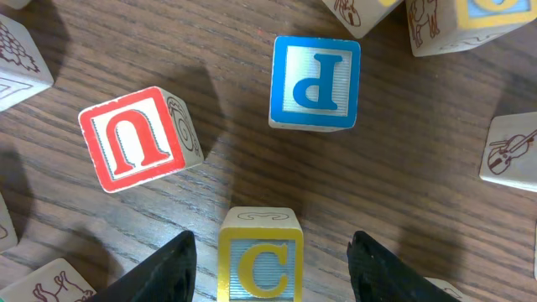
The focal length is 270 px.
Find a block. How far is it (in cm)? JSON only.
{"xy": [138, 133], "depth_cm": 9.2}
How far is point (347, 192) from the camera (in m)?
0.12
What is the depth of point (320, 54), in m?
0.09
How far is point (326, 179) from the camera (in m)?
0.12
